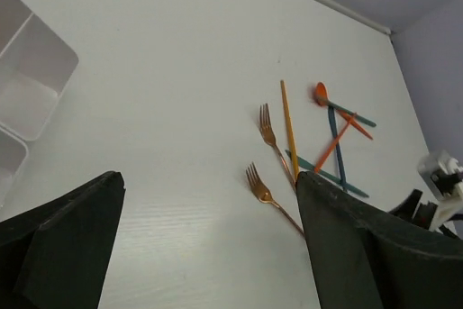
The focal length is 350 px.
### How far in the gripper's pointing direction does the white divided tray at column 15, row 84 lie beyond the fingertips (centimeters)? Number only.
17

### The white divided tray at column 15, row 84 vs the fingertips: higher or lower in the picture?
higher

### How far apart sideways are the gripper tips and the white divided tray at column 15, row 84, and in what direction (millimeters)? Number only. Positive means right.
-192

